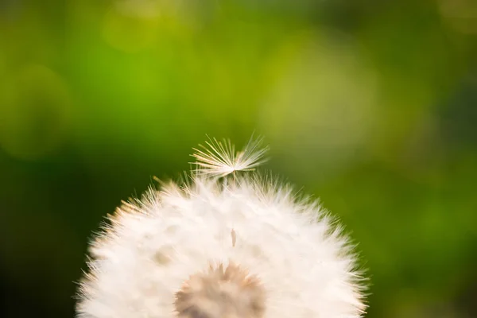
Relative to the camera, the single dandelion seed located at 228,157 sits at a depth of 0.130 metres.
